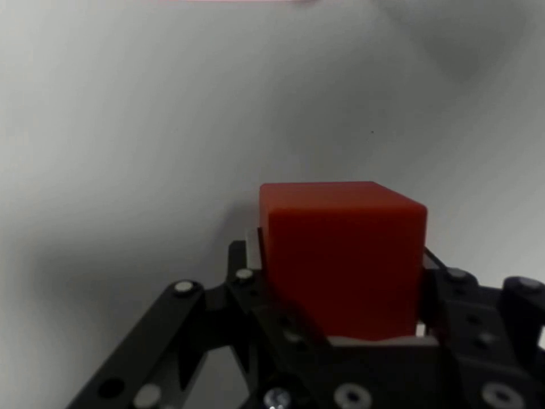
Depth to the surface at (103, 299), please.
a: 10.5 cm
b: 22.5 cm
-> b: 22.5 cm
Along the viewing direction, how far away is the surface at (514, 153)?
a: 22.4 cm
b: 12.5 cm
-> a: 22.4 cm
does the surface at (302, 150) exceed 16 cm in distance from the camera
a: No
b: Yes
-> b: Yes
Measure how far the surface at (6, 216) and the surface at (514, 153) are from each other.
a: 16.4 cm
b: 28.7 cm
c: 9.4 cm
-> b: 28.7 cm
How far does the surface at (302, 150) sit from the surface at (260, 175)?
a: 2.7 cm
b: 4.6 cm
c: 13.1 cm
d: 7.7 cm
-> a: 2.7 cm
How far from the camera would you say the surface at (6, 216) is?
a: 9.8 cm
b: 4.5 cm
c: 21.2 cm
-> c: 21.2 cm
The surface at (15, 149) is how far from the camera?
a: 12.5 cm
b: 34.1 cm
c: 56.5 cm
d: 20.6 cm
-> d: 20.6 cm
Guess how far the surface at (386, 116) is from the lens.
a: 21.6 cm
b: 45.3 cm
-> a: 21.6 cm
